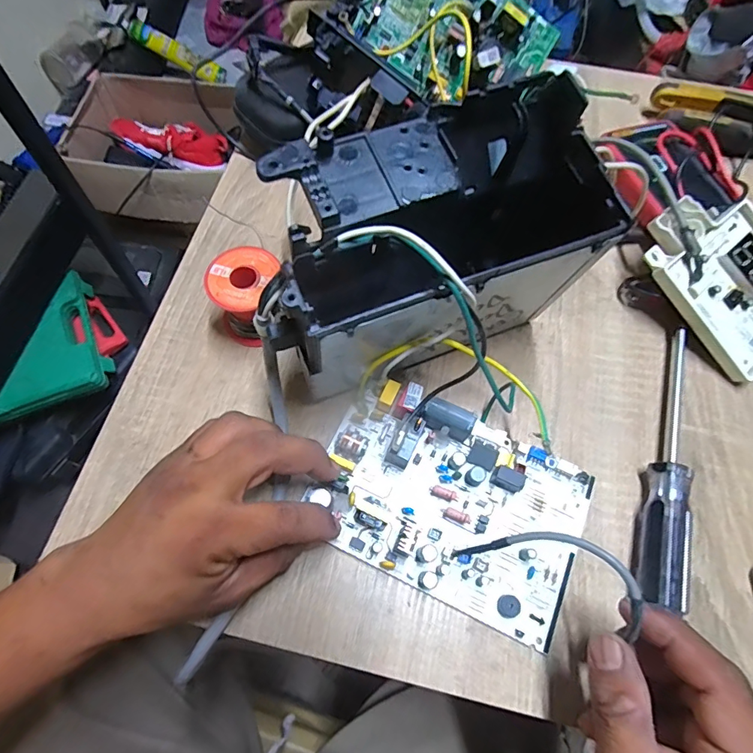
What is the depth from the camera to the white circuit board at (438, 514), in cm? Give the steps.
Opposite edges: (329, 443), (571, 565)
Real span across the view: about 17.4 cm
Span in the image = sqrt((571 - 329)^2 + (565 - 443)^2) = 271 px
Focal length: about 450 px
Distance from the camera = focal length * real span / span in the image = 450 * 17.4 / 271 = 28.9 cm
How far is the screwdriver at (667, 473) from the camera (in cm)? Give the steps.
Opposite edges: (677, 329), (665, 608)
Real span across the view: about 19.1 cm
Span in the image = sqrt((677 - 665)^2 + (608 - 329)^2) = 279 px
Distance from the camera = focal length * real span / span in the image = 450 * 19.1 / 279 = 30.8 cm
